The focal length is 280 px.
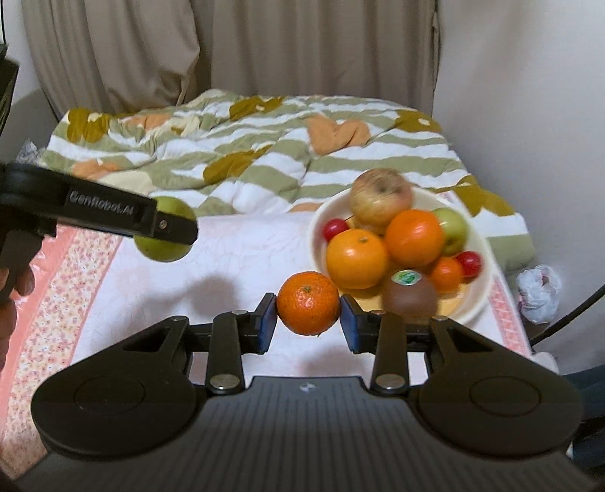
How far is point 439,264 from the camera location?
0.249 m

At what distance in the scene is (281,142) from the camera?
2.504ft

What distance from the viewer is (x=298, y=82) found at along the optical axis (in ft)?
4.109

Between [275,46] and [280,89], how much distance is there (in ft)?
0.761

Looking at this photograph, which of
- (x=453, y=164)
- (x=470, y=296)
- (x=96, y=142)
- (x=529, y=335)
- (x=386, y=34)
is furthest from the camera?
(x=386, y=34)

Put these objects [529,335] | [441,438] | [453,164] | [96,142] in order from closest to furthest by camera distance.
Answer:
[441,438] → [529,335] → [453,164] → [96,142]

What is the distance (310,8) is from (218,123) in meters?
0.674

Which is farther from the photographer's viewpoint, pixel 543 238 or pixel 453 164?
pixel 453 164

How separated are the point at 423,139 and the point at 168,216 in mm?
900

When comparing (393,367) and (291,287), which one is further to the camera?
(291,287)

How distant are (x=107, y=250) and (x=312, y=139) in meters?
0.641

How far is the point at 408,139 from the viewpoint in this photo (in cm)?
85.1

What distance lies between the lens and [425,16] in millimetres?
898

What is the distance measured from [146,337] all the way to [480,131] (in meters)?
1.104

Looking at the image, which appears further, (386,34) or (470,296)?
(386,34)

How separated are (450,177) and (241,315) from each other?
74.7 centimetres

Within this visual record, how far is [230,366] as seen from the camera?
0.213 feet

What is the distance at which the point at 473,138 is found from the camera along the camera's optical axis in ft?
2.920

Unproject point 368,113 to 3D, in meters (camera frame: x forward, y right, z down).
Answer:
(1.000, 0.237, -0.468)

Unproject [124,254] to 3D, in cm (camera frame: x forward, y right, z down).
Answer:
(31.0, -23.6, 2.5)

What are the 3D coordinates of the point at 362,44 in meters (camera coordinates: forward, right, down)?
(1.095, 0.263, -0.901)

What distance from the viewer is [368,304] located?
25.6cm

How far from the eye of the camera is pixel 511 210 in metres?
0.472
